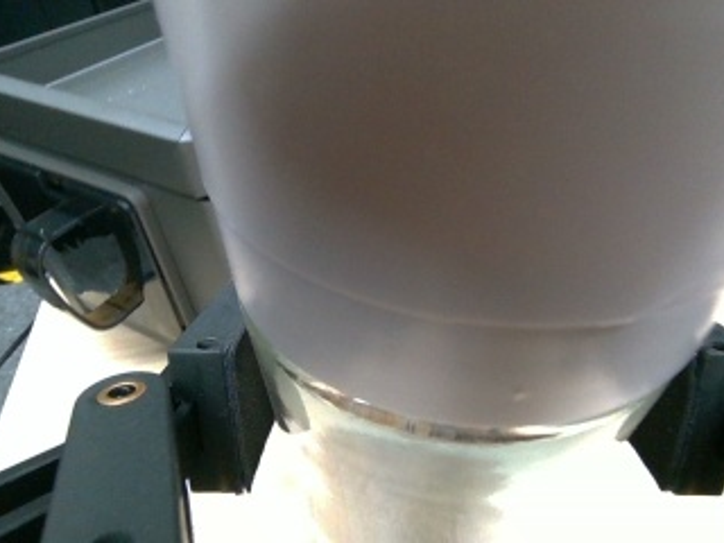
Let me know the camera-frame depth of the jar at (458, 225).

42mm

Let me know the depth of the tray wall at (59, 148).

168mm

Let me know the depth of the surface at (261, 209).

50mm

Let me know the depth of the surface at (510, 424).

59mm

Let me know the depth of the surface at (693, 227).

41mm

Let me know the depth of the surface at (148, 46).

296mm

